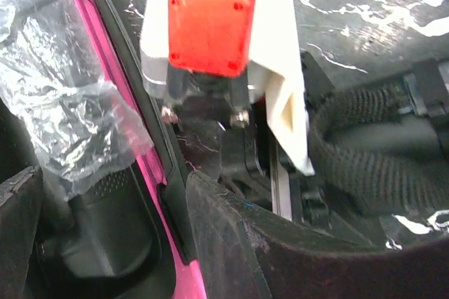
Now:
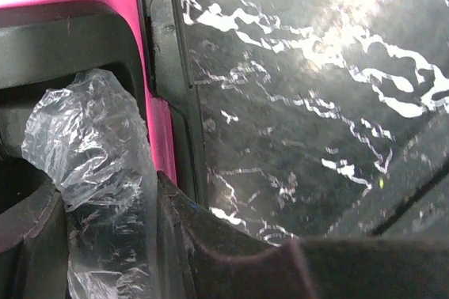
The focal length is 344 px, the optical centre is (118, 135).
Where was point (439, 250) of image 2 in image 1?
on the gripper
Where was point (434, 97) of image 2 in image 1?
[438, 219]
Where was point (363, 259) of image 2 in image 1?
on the gripper
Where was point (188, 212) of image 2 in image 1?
on the gripper
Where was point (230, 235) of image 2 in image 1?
on the gripper
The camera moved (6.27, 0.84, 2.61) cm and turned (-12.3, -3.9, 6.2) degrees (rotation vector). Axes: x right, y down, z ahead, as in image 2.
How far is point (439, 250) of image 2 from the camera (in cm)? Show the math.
In image 1: it moves with the camera, so can't triangulate
Depth ~ 3.3 cm
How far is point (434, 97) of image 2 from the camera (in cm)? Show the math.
In image 1: (438, 219)
Lens distortion: too large to triangulate
Depth ~ 25.1 cm
